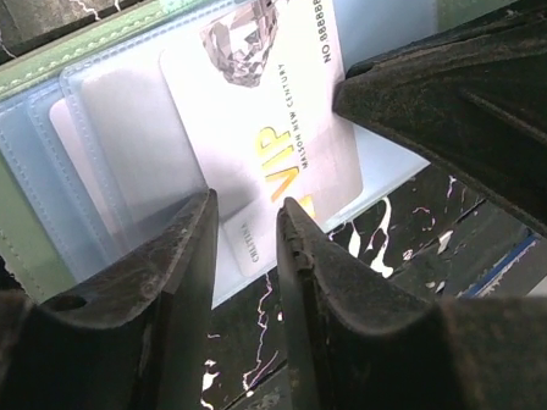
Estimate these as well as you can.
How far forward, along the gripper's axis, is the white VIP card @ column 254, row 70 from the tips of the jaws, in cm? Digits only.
2.5
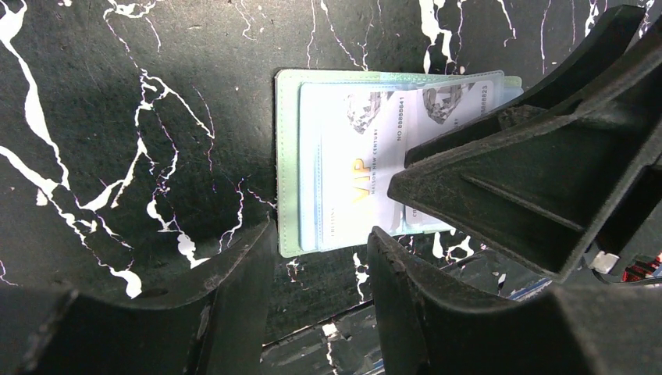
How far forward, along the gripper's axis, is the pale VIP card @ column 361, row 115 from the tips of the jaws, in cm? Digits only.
6.5
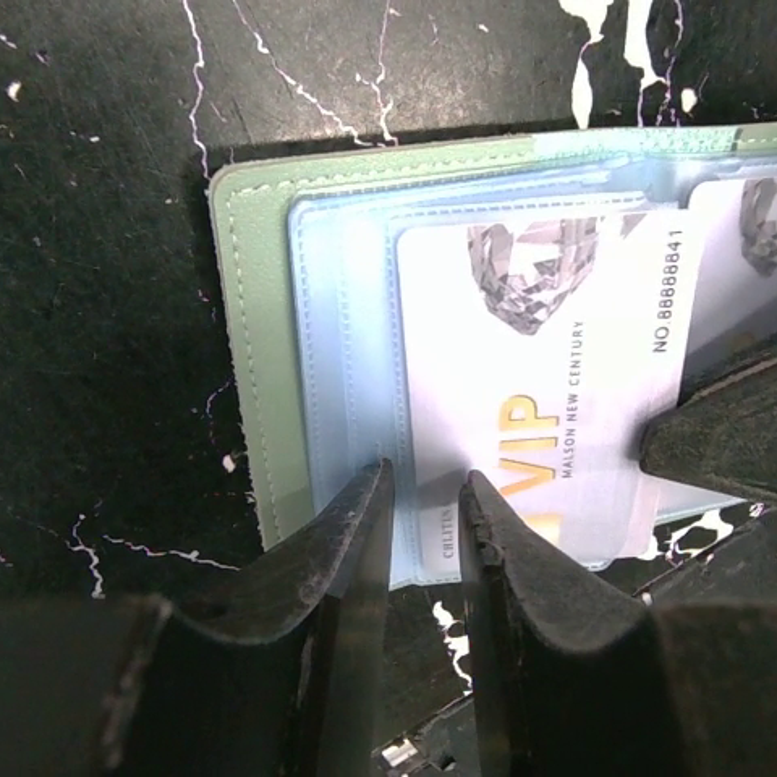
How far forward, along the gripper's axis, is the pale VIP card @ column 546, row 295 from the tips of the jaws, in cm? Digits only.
1.9
